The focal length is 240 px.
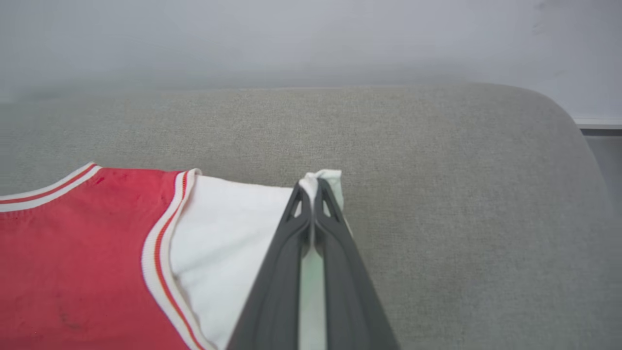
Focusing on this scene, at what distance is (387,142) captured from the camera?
10.26 inches

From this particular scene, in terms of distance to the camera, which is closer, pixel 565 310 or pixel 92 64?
pixel 565 310

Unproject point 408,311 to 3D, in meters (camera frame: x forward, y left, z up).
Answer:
(0.195, -0.083, -0.117)

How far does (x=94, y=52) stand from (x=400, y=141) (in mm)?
548

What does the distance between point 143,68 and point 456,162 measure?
0.548m

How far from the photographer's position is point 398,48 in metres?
0.382

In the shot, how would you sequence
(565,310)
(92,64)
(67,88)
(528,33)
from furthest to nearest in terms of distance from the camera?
1. (67,88)
2. (92,64)
3. (528,33)
4. (565,310)

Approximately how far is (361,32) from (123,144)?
370mm

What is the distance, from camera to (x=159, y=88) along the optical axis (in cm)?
49.6

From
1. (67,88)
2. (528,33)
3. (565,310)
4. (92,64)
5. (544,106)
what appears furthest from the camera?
(67,88)

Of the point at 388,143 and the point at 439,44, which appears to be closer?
the point at 388,143

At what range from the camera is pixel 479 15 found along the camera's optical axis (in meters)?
0.321

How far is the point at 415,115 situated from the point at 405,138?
0.037 m

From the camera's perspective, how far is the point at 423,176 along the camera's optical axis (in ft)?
0.789

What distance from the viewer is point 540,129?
260 mm

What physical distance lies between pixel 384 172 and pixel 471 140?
10.6 centimetres

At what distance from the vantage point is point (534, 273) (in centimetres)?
19.9

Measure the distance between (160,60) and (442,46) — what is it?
1.610 feet

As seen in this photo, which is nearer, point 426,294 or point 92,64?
point 426,294

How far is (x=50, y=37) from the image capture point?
14.92 inches

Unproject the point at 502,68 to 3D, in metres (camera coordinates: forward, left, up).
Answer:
(0.402, -0.342, 0.184)

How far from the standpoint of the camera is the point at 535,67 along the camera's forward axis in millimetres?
393

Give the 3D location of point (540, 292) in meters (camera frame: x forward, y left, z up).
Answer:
(0.194, -0.201, -0.105)
